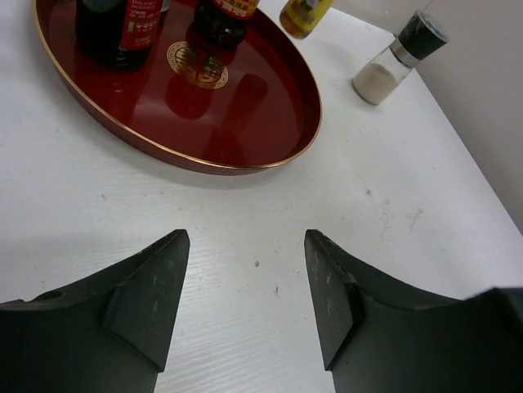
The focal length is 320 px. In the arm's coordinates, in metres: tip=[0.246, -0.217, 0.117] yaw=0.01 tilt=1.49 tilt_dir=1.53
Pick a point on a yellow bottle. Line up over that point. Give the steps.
Yellow bottle: at (306, 15)
Where the gripper would land: (176, 298)
Error right in the image ≈ 0.074 m
Error up in the image ≈ 0.296 m
Image right, in the arm's axes = (cos(yaw), sin(yaw)) = (cos(0.01), sin(0.01)) = (1.000, 0.010)
Image up, in the arm's axes = (-sin(yaw), cos(yaw)) = (-0.010, 1.000)
Move = error right · image right + error up · image up = 0.074 · (1.000, 0.010) + 0.296 · (-0.010, 1.000) = (0.071, 0.297) m
Target = tip + move = (0.246, -0.217) + (0.071, 0.297) = (0.317, 0.080) m
Distance to move = √(0.071² + 0.297²) = 0.305 m
Lined up before the move (within 0.02 m)? 0.305 ≥ 0.02, so no
